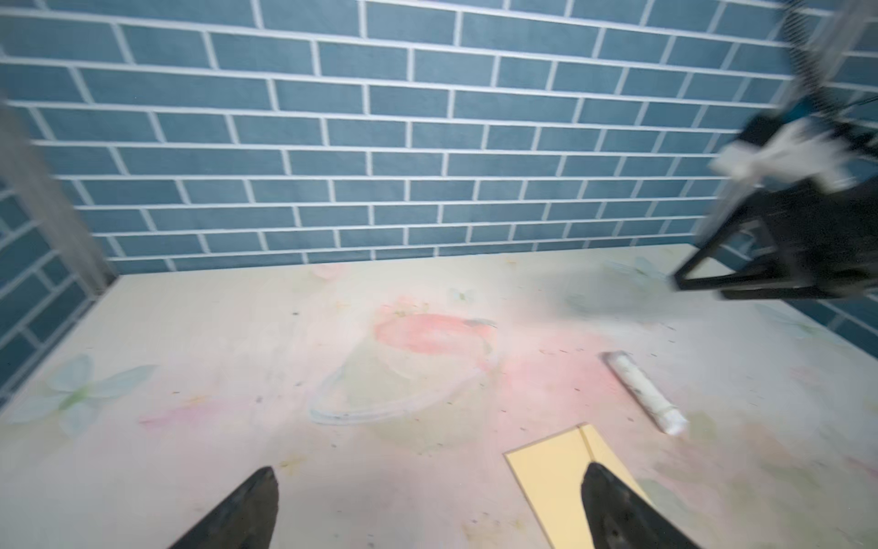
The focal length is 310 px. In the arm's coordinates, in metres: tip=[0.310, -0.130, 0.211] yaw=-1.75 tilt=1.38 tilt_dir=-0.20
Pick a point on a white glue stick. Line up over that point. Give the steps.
White glue stick: pixel (656, 405)
Where the gripper would land: below the picture
Offset right in the picture ≈ 0.286 m
Offset up in the picture ≈ 0.165 m
Picture right, in the arm's axes = (cos(yaw), sin(yaw)) = (cos(-1.75), sin(-1.75)) = (-0.178, -0.984)
Picture up, in the arm's axes = (-sin(yaw), cos(yaw)) = (0.984, -0.178)
Move = offset right × picture right + offset up × picture up = 0.286 × (-0.178, -0.984) + 0.165 × (0.984, -0.178) = (0.111, -0.311) m
Target = tip + move = (0.310, -0.130) + (0.111, -0.311) = (0.421, -0.441) m
Length of the move = √(0.111² + (-0.311)²) = 0.330 m
Lined up already (within 0.02 m)? 0.330 ≥ 0.02, so no
